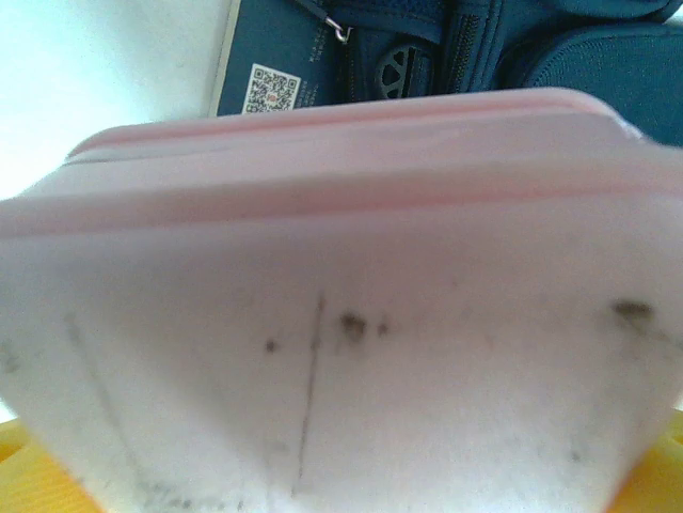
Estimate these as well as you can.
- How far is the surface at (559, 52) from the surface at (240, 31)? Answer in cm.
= 13.7
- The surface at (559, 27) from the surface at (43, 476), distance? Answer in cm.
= 23.3
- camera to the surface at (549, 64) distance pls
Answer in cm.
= 18.2
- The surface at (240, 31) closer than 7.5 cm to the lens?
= nope
